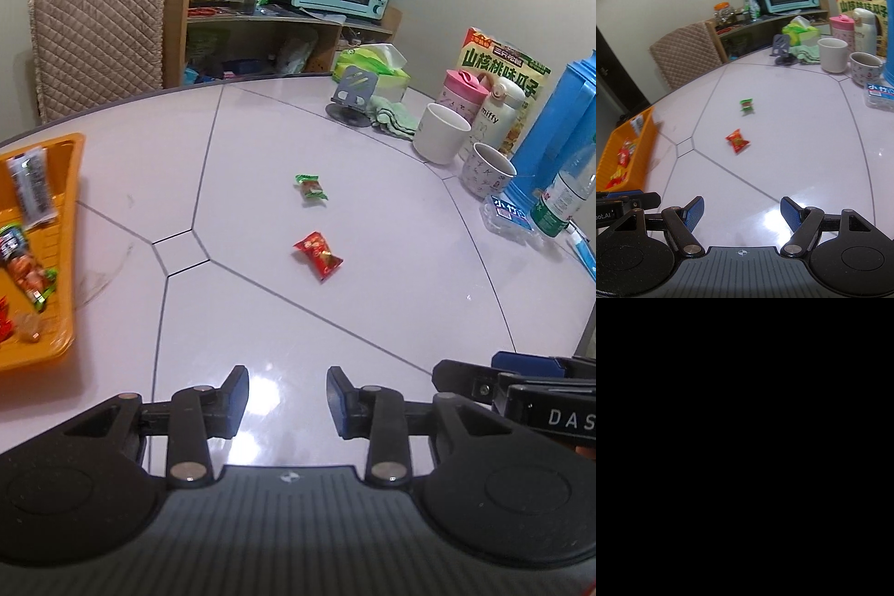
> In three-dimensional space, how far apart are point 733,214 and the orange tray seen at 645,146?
295 millimetres
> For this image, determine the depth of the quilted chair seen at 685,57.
1038 millimetres
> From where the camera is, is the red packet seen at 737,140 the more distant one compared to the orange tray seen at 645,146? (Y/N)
N
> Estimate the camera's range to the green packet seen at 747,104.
391 millimetres
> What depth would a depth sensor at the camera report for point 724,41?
1222 millimetres
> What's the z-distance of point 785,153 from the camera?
297 millimetres
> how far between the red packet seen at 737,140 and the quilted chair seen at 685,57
1037 millimetres
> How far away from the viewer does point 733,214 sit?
257 millimetres
